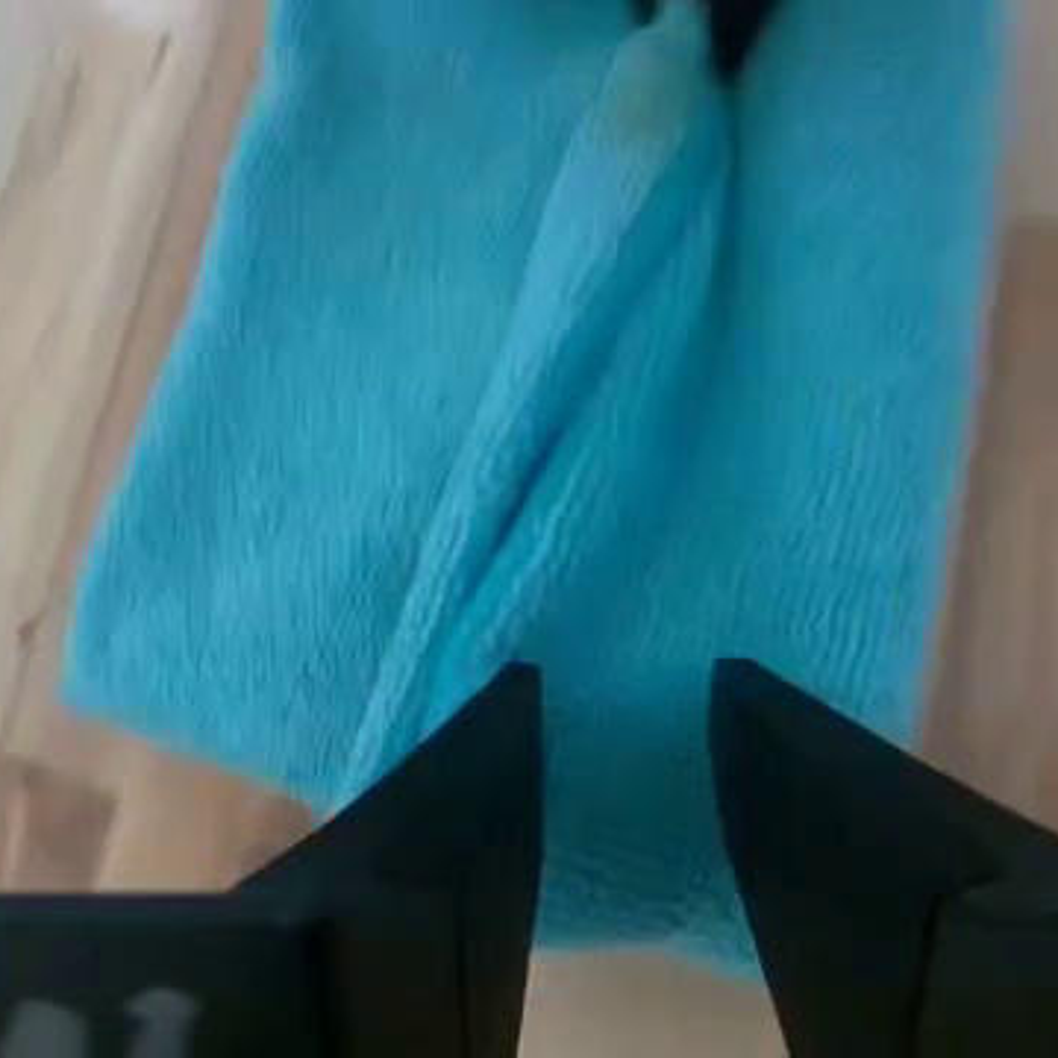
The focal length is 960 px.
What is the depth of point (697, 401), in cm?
12.4
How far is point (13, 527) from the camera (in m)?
0.195
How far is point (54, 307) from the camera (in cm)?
20.7
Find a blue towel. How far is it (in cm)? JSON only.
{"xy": [559, 415], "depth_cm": 11.9}
